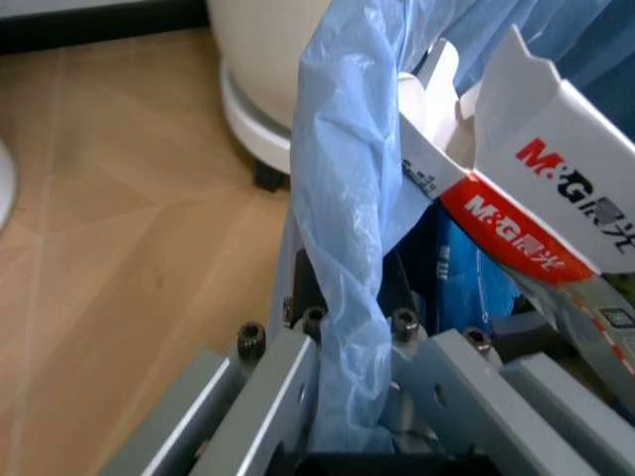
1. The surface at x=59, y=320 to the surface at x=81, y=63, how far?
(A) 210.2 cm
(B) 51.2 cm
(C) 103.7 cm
B
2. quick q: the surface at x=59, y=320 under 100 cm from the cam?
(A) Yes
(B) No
A
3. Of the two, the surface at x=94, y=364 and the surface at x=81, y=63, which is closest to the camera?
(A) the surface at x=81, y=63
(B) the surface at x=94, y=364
B
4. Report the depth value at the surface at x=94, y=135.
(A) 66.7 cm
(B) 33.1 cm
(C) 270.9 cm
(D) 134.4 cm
A
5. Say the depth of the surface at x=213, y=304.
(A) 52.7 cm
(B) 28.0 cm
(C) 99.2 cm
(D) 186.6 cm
A
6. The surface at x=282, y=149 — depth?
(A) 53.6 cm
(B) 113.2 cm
A
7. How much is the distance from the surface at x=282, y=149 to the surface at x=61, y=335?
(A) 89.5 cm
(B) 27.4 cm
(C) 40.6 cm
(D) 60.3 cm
C
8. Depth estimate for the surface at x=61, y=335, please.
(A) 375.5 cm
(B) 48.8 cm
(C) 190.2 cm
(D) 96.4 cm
B
